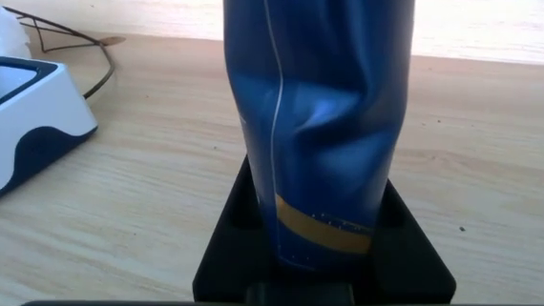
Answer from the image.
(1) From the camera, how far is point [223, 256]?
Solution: 7.4 centimeters
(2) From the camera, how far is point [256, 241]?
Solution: 7.8 centimeters
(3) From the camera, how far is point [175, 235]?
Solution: 21.1 centimeters
